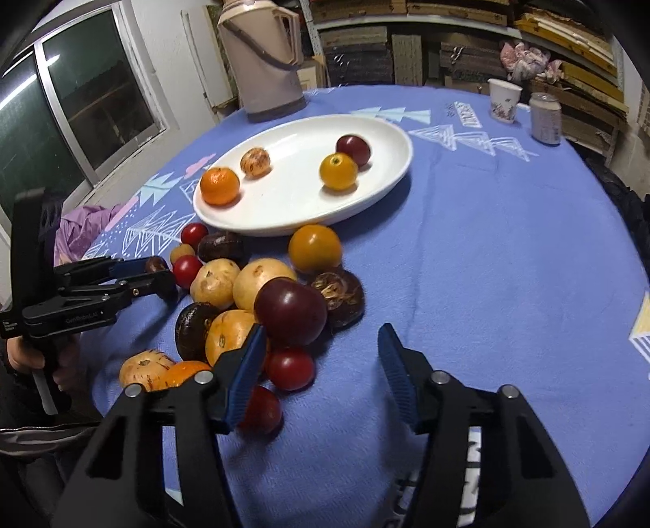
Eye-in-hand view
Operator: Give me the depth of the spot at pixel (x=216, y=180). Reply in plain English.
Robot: Roughly 24.5 cm from the viewpoint.
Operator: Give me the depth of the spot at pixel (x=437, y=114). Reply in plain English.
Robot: Roughly 37.7 cm from the viewpoint.
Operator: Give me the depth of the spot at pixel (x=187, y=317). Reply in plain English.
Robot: Roughly 14.2 cm from the viewpoint.
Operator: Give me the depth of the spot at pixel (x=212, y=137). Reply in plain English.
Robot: Roughly 52.8 cm from the viewpoint.
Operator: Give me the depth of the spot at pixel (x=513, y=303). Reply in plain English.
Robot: Roughly 13.9 cm from the viewpoint.
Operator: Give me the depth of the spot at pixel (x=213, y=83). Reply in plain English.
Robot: Roughly 121.8 cm from the viewpoint.
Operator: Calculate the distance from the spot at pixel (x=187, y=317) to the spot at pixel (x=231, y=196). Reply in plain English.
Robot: Estimated: 16.6 cm.
